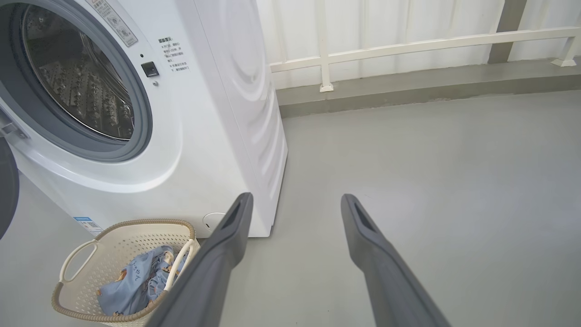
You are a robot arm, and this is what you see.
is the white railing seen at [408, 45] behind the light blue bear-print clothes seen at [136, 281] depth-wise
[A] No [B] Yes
B
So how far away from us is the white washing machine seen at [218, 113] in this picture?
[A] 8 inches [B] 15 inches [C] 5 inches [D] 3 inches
B
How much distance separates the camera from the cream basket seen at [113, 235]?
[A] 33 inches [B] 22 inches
B
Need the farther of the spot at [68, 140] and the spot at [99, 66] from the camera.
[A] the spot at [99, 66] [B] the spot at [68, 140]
A
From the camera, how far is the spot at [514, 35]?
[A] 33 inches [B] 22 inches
A
